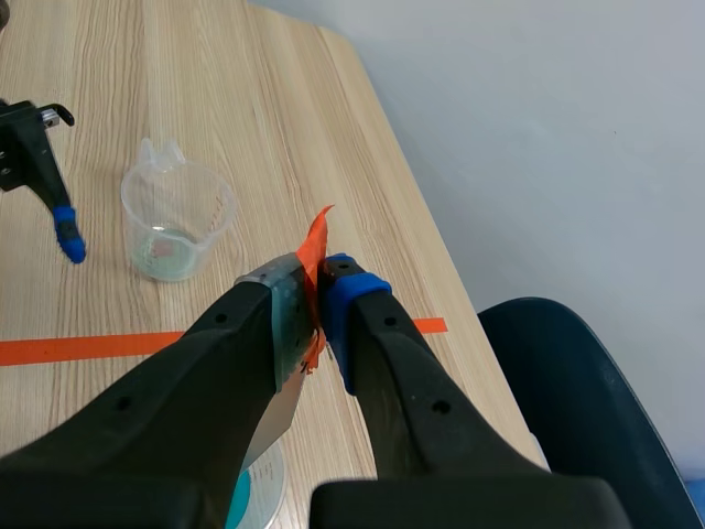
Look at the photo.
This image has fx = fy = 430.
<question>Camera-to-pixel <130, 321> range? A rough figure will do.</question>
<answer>38 centimetres</answer>
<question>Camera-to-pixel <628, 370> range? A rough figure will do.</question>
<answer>131 centimetres</answer>
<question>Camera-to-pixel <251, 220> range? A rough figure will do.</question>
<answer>51 centimetres</answer>
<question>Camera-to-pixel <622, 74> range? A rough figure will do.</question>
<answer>80 centimetres</answer>
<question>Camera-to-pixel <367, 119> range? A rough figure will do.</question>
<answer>76 centimetres</answer>
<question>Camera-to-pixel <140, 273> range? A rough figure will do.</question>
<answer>41 centimetres</answer>
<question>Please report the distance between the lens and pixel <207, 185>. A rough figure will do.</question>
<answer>41 centimetres</answer>
